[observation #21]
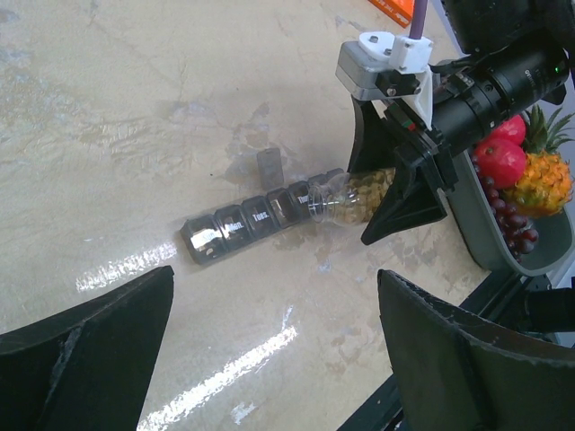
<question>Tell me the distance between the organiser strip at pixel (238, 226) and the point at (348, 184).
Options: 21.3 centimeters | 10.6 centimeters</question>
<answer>10.6 centimeters</answer>
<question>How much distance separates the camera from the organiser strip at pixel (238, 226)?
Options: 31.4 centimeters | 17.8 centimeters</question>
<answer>31.4 centimeters</answer>
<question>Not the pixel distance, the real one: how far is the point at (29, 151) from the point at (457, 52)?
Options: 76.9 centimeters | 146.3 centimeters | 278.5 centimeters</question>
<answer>76.9 centimeters</answer>
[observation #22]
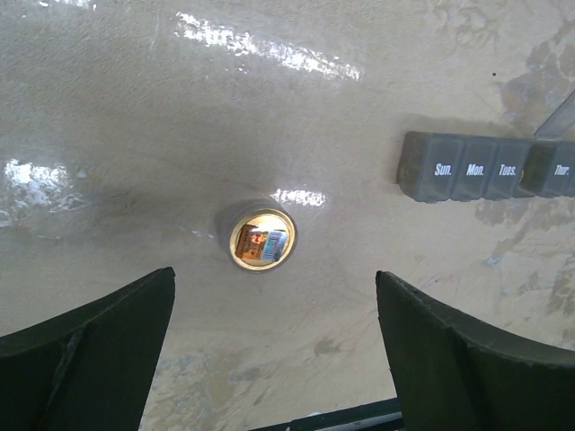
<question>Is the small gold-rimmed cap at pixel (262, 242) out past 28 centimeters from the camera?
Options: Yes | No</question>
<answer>No</answer>
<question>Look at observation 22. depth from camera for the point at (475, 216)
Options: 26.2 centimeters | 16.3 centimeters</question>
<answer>26.2 centimeters</answer>
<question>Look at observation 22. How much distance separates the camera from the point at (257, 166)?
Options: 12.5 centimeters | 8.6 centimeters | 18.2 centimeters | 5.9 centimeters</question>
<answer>18.2 centimeters</answer>
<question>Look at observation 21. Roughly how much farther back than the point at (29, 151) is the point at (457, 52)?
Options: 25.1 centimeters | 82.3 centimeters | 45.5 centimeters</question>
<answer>45.5 centimeters</answer>
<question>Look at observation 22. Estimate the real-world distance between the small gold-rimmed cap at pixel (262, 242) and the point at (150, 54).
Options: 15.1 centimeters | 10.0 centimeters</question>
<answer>10.0 centimeters</answer>
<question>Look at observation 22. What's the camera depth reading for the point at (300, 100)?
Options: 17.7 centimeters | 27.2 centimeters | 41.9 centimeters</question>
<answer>17.7 centimeters</answer>
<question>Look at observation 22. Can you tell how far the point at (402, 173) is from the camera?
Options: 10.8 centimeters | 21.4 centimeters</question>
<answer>21.4 centimeters</answer>
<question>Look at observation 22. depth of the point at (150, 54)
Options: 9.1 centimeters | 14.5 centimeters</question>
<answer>14.5 centimeters</answer>
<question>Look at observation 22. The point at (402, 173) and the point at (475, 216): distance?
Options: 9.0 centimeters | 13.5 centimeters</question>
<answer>9.0 centimeters</answer>
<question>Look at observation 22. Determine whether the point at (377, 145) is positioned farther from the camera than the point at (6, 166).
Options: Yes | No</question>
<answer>Yes</answer>
